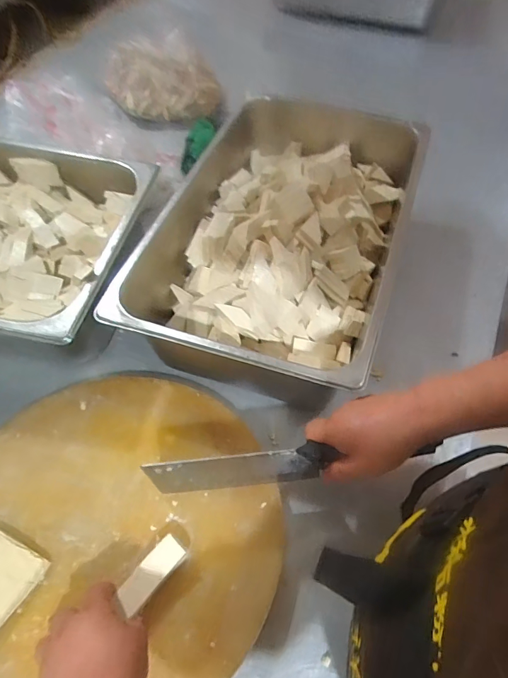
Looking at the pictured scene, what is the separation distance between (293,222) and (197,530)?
0.426 m

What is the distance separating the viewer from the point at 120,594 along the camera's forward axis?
1.336ft

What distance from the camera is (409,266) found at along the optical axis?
0.712m

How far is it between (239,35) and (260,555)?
1341 millimetres

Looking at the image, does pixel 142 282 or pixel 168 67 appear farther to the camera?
pixel 168 67

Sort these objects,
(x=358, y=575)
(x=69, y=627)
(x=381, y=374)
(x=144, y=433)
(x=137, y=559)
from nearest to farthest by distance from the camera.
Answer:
(x=358, y=575)
(x=69, y=627)
(x=137, y=559)
(x=144, y=433)
(x=381, y=374)

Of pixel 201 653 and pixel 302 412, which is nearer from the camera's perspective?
pixel 201 653

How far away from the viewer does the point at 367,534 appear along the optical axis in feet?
1.539

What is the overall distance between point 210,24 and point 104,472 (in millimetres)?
1264

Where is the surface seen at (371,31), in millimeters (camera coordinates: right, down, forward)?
(334, -852, 1231)

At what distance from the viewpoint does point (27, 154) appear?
691 millimetres

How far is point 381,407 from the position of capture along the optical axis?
393 millimetres

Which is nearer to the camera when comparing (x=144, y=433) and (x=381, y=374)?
(x=144, y=433)

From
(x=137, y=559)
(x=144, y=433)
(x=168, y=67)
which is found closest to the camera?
(x=137, y=559)

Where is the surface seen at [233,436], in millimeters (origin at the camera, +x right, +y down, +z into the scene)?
(-26, 127, 528)

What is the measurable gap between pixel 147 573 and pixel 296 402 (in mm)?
275

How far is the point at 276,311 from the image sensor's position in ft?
1.828

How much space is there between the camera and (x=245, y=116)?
75.1cm

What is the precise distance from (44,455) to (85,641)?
244mm

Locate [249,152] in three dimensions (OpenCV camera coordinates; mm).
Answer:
(-4, -337, 802)

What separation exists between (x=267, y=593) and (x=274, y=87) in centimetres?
143.3

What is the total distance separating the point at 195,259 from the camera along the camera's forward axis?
636 mm

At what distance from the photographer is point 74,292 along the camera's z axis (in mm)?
552
